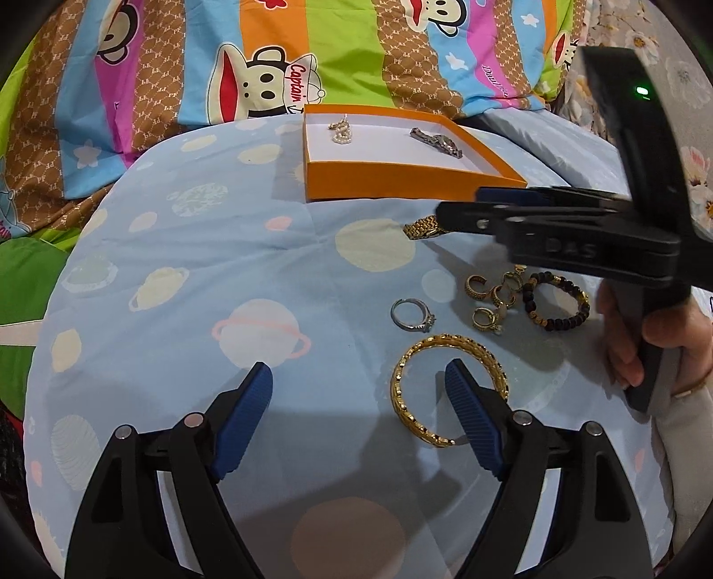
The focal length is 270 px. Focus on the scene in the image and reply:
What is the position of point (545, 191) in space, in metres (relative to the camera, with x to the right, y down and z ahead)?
(0.135, -0.070, 0.152)

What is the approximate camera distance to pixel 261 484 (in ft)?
0.289

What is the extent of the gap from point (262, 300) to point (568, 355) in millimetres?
195

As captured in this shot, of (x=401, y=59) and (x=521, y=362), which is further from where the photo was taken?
(x=401, y=59)

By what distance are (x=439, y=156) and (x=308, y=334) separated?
27.6 centimetres

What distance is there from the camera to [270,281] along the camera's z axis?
0.155 m

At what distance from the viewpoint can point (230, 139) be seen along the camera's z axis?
286 mm

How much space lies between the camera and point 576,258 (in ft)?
0.275

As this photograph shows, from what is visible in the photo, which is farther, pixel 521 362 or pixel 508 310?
pixel 508 310

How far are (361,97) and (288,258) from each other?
449mm

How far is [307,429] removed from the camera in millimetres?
106

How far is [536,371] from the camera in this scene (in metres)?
0.130

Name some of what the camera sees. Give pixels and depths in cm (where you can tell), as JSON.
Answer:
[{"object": "bead bracelet", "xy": [557, 303]}, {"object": "bangle", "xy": [403, 392]}, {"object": "pale blue bedsheet", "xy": [200, 267], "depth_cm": 15.5}]

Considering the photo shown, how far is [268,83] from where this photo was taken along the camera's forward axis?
0.360 m

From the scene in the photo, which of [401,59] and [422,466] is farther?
[401,59]

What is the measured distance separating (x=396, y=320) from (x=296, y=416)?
0.071 metres

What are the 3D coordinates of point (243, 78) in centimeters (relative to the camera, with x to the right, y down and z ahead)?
(-19.0, -35.6, 33.3)

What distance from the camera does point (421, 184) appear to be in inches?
8.15
